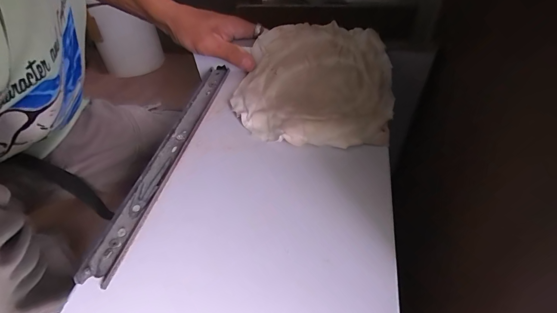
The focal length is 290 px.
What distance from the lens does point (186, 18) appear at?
13.57 inches

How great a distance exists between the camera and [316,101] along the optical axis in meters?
0.303

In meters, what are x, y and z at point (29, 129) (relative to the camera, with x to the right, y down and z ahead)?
(-0.239, -0.026, 0.275)

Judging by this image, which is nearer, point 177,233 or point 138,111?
point 177,233

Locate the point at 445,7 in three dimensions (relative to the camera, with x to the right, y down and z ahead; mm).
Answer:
(197, -177, 339)

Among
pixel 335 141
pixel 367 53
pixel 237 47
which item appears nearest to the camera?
pixel 335 141

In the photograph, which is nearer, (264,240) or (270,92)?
(264,240)

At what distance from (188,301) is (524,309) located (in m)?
0.317

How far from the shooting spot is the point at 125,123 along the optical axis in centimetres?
48.9

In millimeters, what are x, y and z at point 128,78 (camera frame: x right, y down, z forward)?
(-579, -301, 1106)

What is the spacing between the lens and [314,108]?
11.62 inches

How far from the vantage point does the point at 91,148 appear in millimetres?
433

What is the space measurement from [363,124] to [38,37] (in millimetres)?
276

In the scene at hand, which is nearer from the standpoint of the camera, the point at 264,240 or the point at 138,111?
the point at 264,240

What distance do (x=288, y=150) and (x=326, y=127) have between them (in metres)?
0.043

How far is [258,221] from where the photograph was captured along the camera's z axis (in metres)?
0.234

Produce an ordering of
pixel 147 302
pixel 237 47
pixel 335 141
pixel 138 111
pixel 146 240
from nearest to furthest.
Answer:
pixel 147 302 < pixel 146 240 < pixel 335 141 < pixel 237 47 < pixel 138 111

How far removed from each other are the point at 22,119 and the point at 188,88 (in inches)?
37.50

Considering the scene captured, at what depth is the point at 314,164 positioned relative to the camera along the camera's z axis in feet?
0.875

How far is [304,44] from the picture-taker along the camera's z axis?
0.332 meters

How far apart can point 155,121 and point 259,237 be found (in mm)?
390

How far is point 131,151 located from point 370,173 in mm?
379

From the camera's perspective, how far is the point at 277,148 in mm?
282
